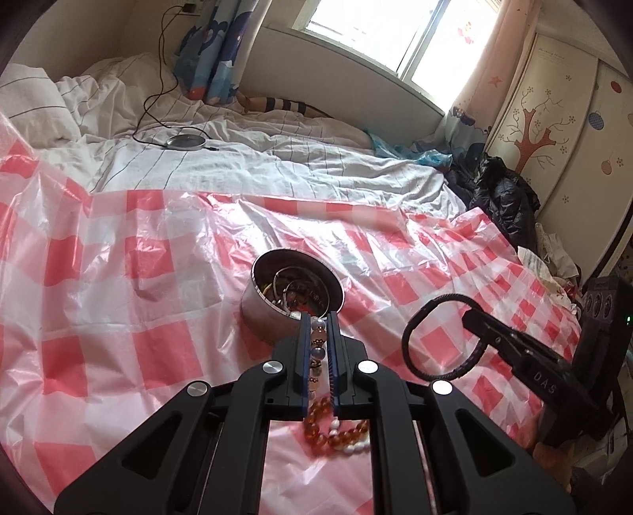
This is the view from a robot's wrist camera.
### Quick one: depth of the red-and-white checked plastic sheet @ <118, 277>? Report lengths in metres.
Estimated at 0.182 metres.

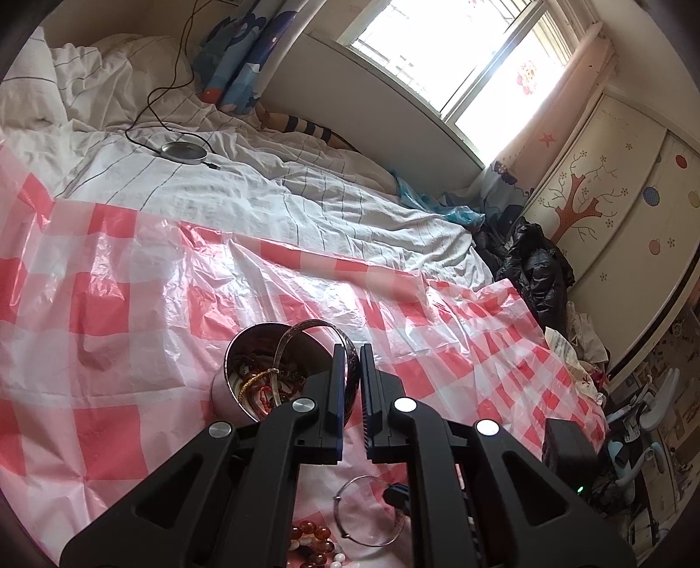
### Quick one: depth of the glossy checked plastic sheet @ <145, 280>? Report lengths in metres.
Estimated at 0.190 metres.

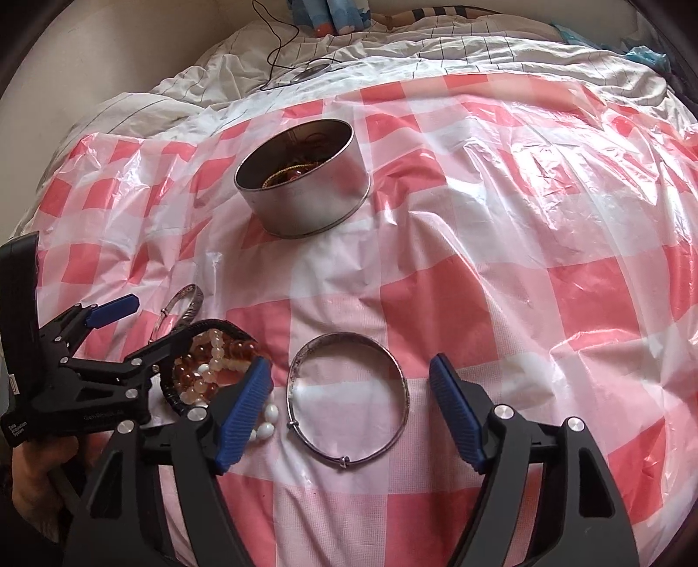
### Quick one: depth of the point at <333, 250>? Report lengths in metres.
Estimated at 0.175 metres.

